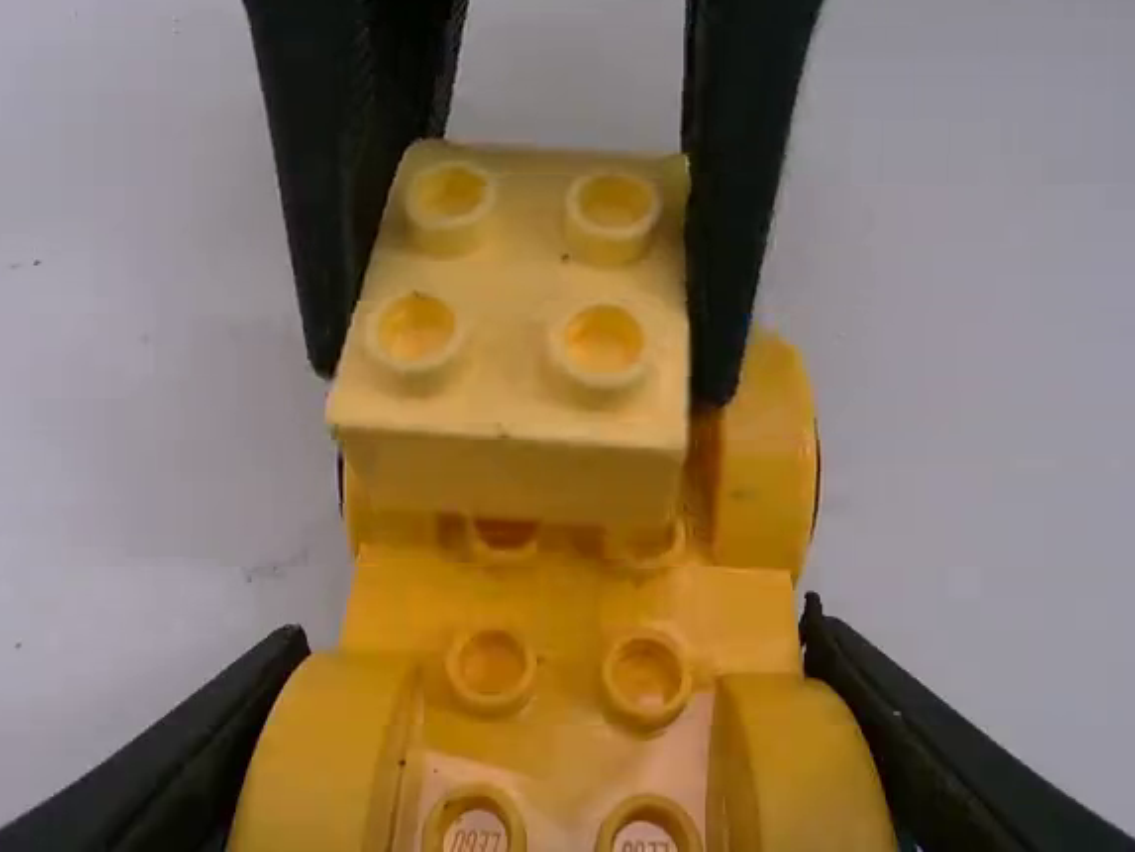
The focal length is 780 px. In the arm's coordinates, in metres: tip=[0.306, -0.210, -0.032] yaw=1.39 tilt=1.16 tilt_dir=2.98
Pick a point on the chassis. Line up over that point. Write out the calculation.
Chassis: pixel (569, 613)
Spot straight below the gripper: (557, 664)
Gap right in the image ≈ 0.002 m
Gap up in the image ≈ 0.000 m
Image right, in the arm's axes = (cos(yaw), sin(yaw)) = (cos(1.39), sin(1.39)) = (0.180, 0.984)
Image up, in the arm's axes = (-sin(yaw), cos(yaw)) = (-0.984, 0.180)
Move = gap right × image right + gap up × image up = 0.002 × (0.180, 0.984) + 0.000 × (-0.984, 0.180) = (0.000, 0.002) m
New position = tip + move = (0.306, -0.210) + (0.000, 0.002) = (0.306, -0.208) m
Distance to move = √(0.000² + 0.002²) = 0.002 m
Lined up already (within 0.02 m)? 0.002 < 0.02, so yes
